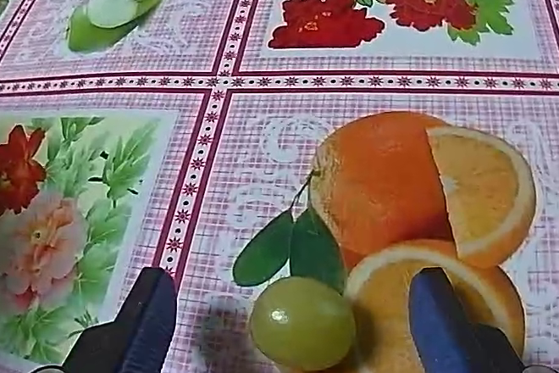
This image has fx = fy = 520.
[request] In OpenGL-style texture coordinates with v = 0 at the bottom of the image, which has the greater v, the yellowish fruit at pixel (484,175) or the green grape at pixel (300,324)? Format: JSON
[reply] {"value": "the yellowish fruit"}
[request] A tool is carried from the yellowish fruit at pixel (484,175) straight over to the green grape at pixel (300,324). Does it head left or right in the picture? Format: JSON
[reply] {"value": "left"}
[request] If you edit the photo so the green grape at pixel (300,324) and the yellowish fruit at pixel (484,175) trade places, would the green grape at pixel (300,324) then be on the right or left of the yellowish fruit at pixel (484,175)? Format: JSON
[reply] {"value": "right"}
